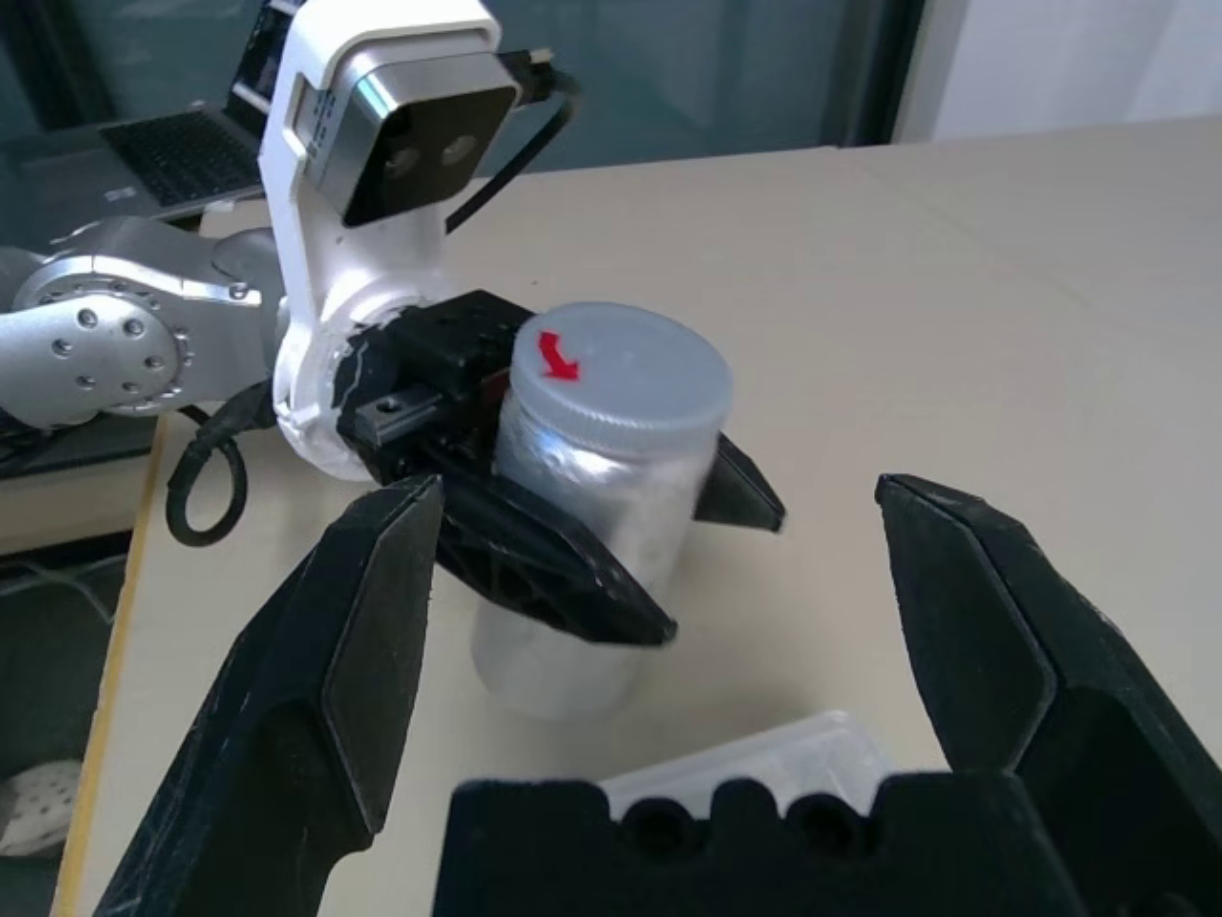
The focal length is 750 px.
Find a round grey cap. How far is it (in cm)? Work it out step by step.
Pixel: (608, 373)
Endpoints: (512, 357), (729, 400)
Span in pixels = sqrt((729 - 512)^2 + (400 - 357)^2) = 221 px
Physical span: about 5.1 cm
Depth = focal length * physical span / span in pixels = 750 * 5.1 / 221 = 17.3 cm
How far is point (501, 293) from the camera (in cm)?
53.3
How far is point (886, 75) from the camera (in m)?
1.544
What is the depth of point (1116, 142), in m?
0.909
